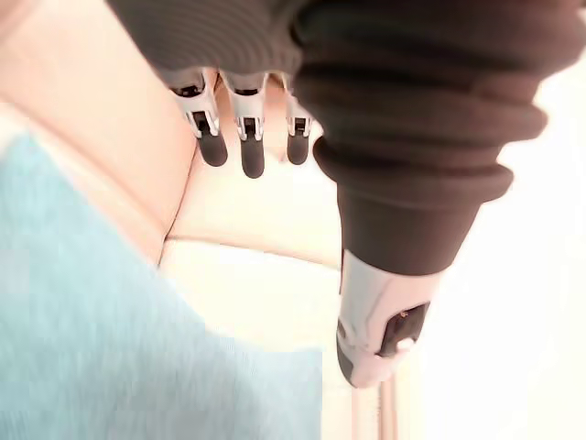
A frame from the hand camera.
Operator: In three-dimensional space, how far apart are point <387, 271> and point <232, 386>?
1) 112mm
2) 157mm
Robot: 2) 157mm
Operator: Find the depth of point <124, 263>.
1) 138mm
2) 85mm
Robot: 1) 138mm
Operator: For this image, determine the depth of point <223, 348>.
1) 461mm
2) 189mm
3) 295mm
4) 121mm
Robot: 2) 189mm
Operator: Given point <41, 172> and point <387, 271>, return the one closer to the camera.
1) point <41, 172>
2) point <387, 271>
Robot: 2) point <387, 271>
